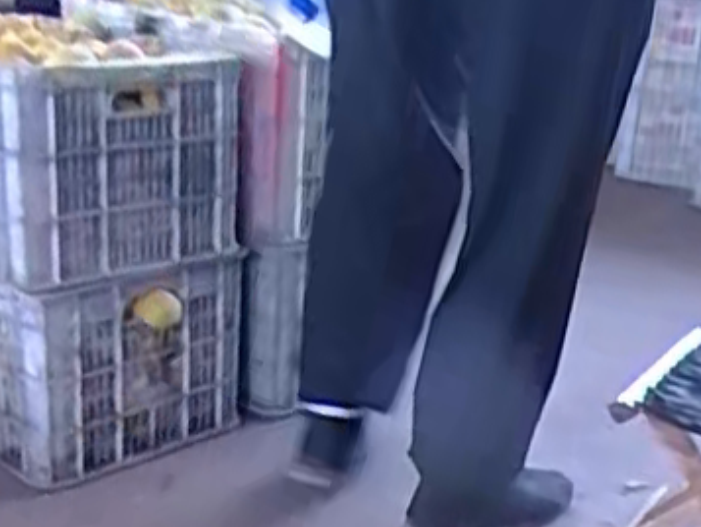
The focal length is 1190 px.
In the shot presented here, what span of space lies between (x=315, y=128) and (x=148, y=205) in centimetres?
24.1

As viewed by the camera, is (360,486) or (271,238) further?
(271,238)

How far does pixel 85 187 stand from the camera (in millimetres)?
1397

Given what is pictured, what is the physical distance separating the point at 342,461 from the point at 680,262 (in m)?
1.493

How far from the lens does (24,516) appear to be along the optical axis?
1.511m

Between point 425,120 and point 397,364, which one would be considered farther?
point 397,364

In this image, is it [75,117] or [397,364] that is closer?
[75,117]

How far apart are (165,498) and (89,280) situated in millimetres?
290

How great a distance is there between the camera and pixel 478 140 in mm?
1444

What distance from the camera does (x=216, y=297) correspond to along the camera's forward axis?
1602mm

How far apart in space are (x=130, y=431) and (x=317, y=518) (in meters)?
0.293

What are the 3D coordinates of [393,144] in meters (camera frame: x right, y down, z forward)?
(0.054, -0.146, 1.472)

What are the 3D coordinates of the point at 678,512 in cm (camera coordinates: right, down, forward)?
(38.7, 29.2, 136.7)

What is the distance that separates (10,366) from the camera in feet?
4.920

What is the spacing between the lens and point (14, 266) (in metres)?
1.416

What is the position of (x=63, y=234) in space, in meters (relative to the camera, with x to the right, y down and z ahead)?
(-0.333, -0.032, 1.403)

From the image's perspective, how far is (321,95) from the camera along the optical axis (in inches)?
59.17

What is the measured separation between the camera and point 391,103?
1429 mm

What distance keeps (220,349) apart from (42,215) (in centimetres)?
34.8

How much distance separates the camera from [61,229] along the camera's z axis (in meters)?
1.403

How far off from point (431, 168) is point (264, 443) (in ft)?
1.353
